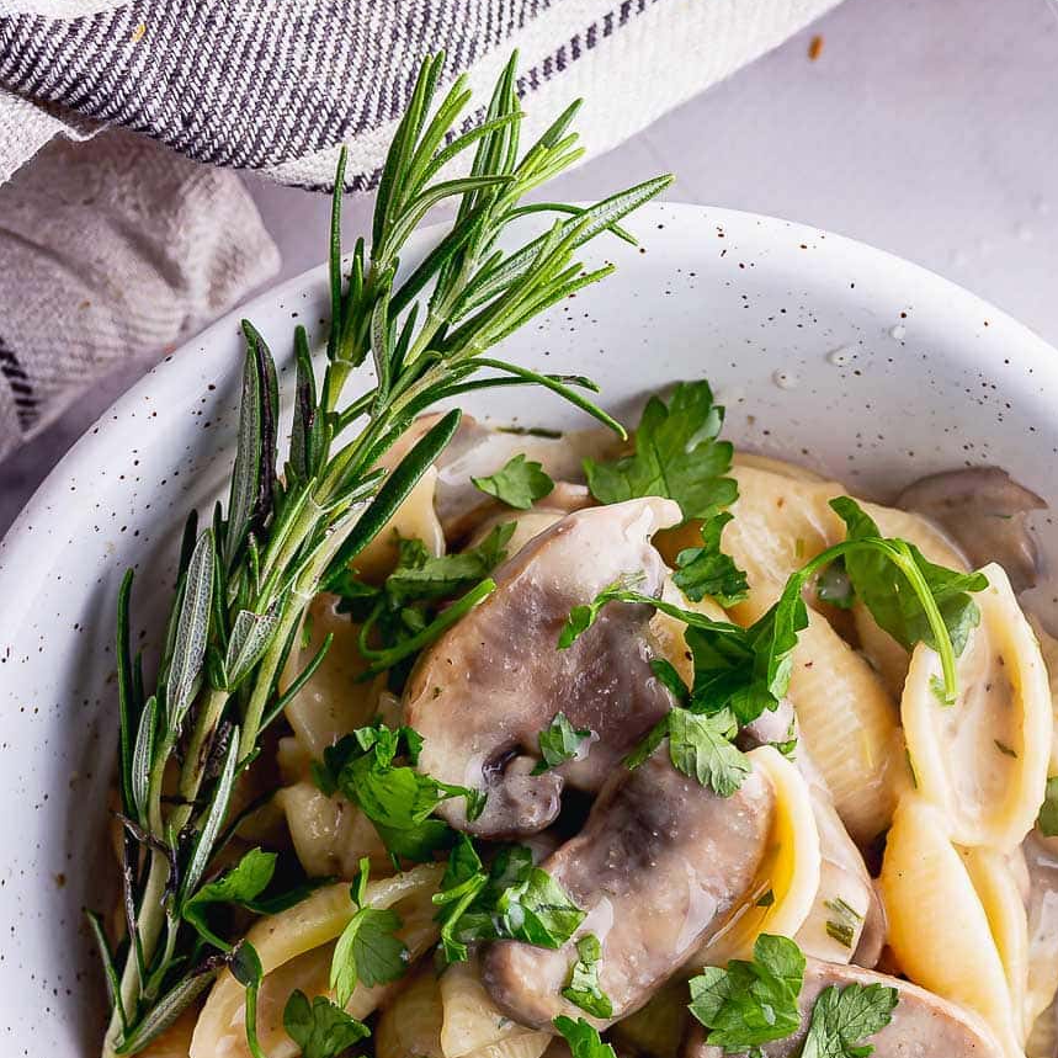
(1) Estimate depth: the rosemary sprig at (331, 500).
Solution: Approx. 12.6in
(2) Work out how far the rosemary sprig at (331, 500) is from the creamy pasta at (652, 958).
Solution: Approx. 2.5in
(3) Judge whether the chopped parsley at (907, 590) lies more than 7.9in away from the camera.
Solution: Yes
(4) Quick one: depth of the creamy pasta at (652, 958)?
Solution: Approx. 13.1in
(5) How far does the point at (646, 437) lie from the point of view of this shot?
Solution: Approx. 14.0in
